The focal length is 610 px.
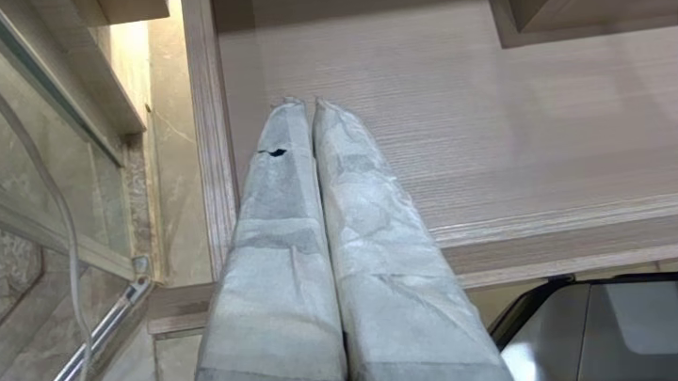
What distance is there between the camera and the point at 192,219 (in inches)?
26.06

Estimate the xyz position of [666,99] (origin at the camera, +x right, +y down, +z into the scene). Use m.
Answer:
(0.250, -0.072, 0.496)

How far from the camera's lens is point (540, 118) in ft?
1.562

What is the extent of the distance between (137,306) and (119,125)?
0.188 m

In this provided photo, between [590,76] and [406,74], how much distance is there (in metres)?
0.145

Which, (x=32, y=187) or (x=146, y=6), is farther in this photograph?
(x=146, y=6)

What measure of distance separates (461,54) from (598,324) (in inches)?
8.76

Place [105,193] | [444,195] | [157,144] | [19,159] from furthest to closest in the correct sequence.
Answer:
[157,144] > [105,193] > [444,195] > [19,159]

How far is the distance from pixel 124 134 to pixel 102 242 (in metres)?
0.182

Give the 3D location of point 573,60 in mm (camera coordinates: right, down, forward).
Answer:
(181, -102, 492)

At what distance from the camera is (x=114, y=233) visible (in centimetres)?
53.5

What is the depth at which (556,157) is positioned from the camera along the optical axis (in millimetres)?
471

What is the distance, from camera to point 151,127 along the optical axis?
67.8 centimetres

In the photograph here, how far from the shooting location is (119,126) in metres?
0.605

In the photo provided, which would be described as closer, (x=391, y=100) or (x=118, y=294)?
(x=391, y=100)

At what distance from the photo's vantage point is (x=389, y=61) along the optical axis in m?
0.470

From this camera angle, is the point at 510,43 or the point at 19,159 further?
the point at 510,43

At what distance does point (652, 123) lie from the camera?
1.605 ft

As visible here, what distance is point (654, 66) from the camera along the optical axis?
1.646ft

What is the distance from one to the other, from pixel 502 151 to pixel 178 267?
1.202 feet

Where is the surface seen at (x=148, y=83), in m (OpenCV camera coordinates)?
(-0.229, -0.127, 0.683)

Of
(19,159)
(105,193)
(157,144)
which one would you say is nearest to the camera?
(19,159)
